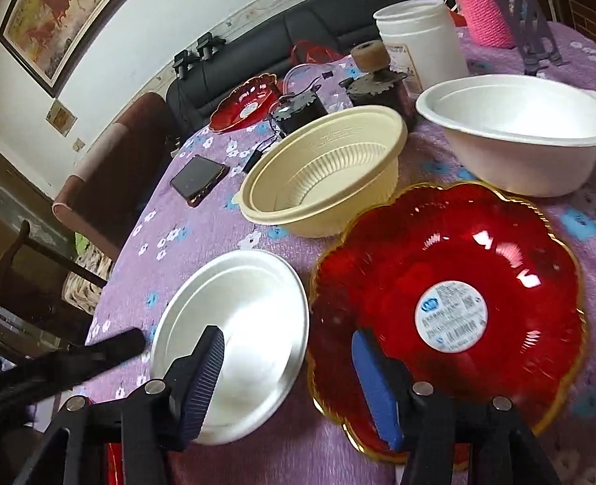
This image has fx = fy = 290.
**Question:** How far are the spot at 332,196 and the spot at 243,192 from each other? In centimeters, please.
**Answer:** 10.0 cm

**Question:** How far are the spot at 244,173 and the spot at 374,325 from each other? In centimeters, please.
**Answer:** 27.0 cm

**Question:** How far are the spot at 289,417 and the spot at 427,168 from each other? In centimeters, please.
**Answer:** 21.0 cm

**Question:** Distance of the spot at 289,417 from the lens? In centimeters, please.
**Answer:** 15.4 cm

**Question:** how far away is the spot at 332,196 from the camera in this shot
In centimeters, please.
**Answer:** 16.1 cm

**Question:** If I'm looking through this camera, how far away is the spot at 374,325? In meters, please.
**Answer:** 0.164 m

